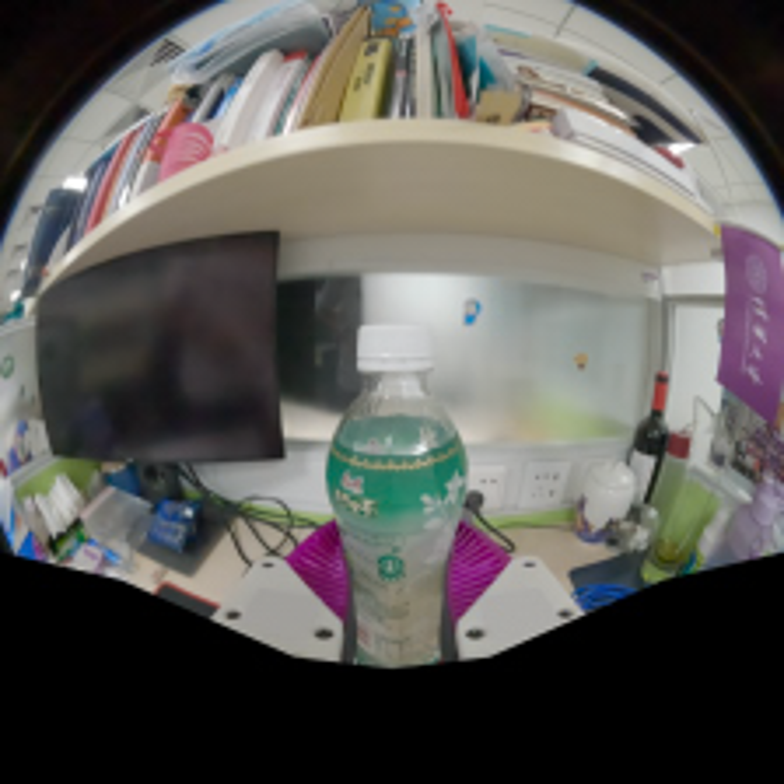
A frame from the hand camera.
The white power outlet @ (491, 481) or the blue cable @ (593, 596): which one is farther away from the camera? the white power outlet
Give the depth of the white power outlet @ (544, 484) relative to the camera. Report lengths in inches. 17.2 inches
